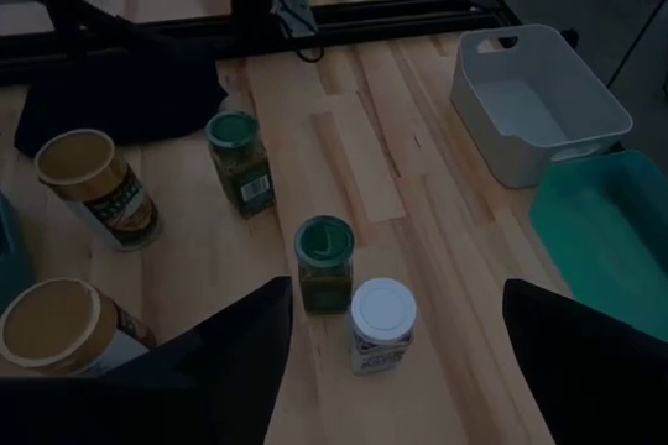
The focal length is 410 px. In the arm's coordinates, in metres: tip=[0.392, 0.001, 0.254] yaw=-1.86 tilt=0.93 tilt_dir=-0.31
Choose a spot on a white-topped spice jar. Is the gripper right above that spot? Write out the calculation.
White-topped spice jar: at (384, 303)
Going straight down, the gripper lands at: (369, 419)
Offset right in the image ≈ 0.006 m
Offset up in the image ≈ 0.060 m
Image right, in the arm's axes = (cos(yaw), sin(yaw)) = (cos(-1.86), sin(-1.86)) = (-0.285, -0.958)
Image up, in the arm's axes = (-sin(yaw), cos(yaw)) = (0.958, -0.285)
Move = offset right * image right + offset up * image up = 0.006 * (-0.285, -0.958) + 0.060 * (0.958, -0.285) = (0.056, -0.023) m
Goal = tip + move = (0.392, 0.001) + (0.056, -0.023) = (0.448, -0.022) m
Distance to move = sqrt(0.056^2 + (-0.023)^2) = 0.061 m
Lined up (within 0.02 m)? 0.061 >= 0.02, so no
